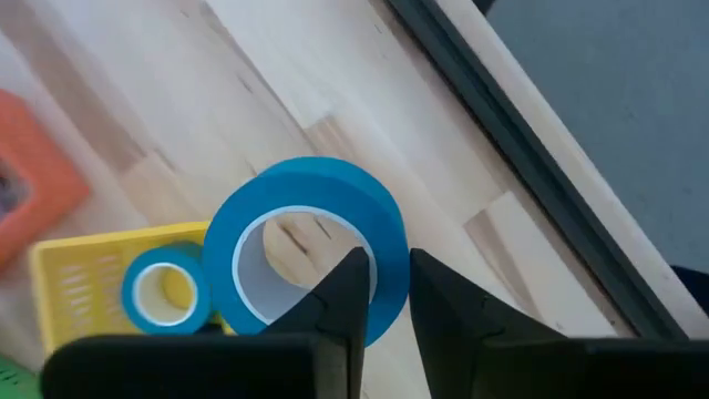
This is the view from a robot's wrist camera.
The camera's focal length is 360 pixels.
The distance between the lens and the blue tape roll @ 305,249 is 253 millimeters.
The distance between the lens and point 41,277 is 205 millimeters.
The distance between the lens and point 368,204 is 95 millimeters.
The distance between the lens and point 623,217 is 231 millimeters.
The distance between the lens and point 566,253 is 242 millimeters.
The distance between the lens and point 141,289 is 236 millimeters.
